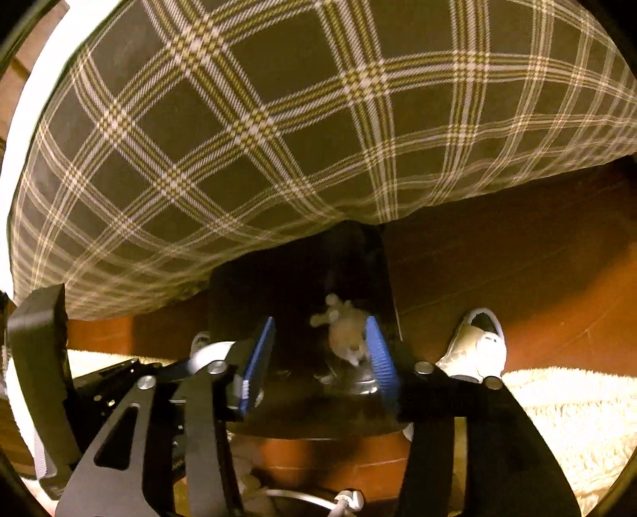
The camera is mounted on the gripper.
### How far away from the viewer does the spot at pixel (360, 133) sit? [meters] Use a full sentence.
Looking through the camera, the spot at pixel (360, 133) is about 0.068m away.

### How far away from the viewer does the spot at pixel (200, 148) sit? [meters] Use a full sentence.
Looking through the camera, the spot at pixel (200, 148) is about 0.062m away.

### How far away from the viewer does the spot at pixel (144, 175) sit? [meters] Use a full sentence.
Looking through the camera, the spot at pixel (144, 175) is about 0.063m away.

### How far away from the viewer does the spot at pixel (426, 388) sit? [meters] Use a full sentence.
Looking through the camera, the spot at pixel (426, 388) is about 0.065m away.

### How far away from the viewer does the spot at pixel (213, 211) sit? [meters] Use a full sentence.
Looking through the camera, the spot at pixel (213, 211) is about 0.087m away.

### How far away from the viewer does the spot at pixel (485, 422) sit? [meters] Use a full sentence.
Looking through the camera, the spot at pixel (485, 422) is about 0.045m away.

